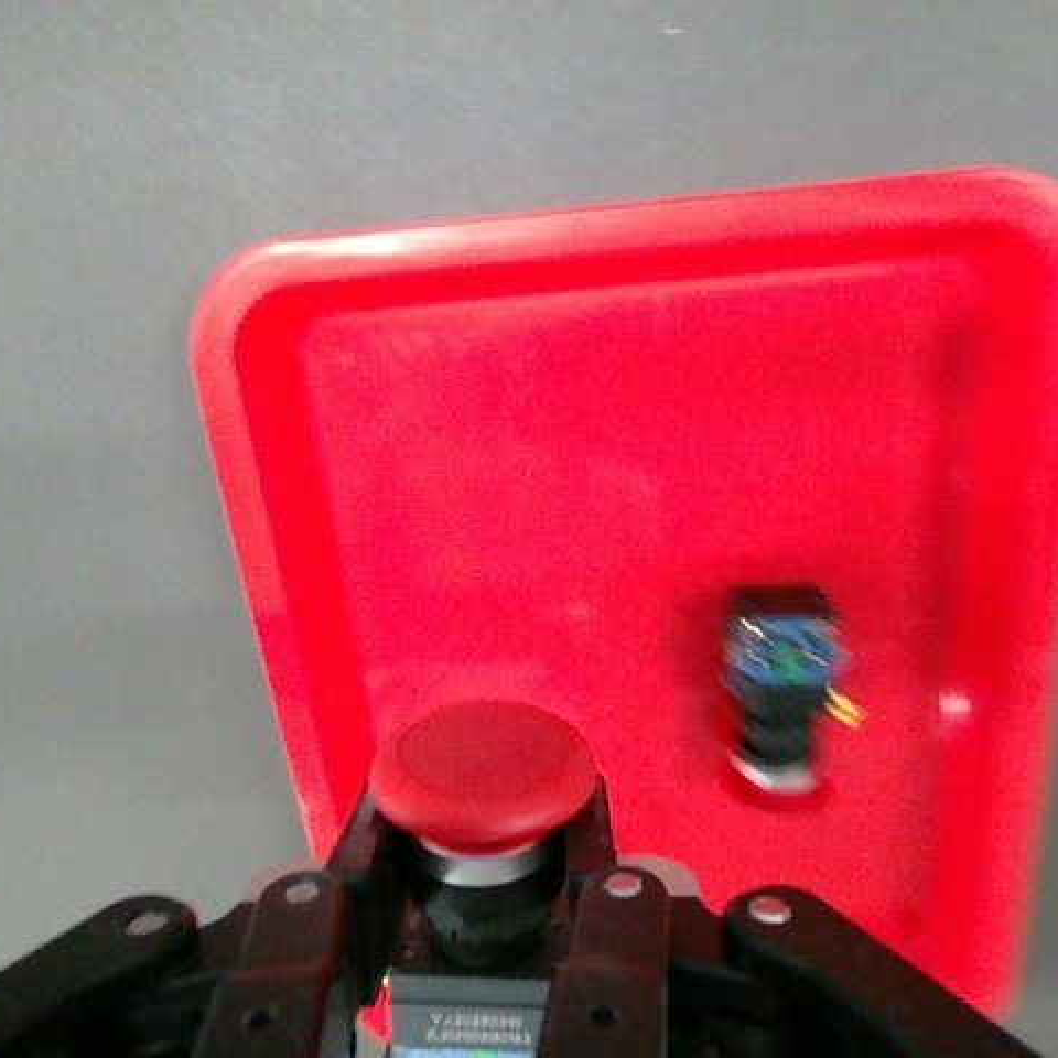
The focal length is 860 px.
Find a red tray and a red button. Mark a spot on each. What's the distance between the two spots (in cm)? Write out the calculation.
Red tray: at (512, 441), depth ~ 28.8 cm
Red button: at (481, 776), depth ~ 14.6 cm
Gap in the image plane ~ 7.3 cm
Depth gap = 28.8 - 14.6 = 14.2 cm
Distance = sqrt(gap in the image plane**2 + depth gap**2) = sqrt(7.3**2 + 14.2**2) = 16.0 cm
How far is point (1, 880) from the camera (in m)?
0.38
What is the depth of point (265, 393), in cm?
27.3
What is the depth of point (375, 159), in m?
0.26
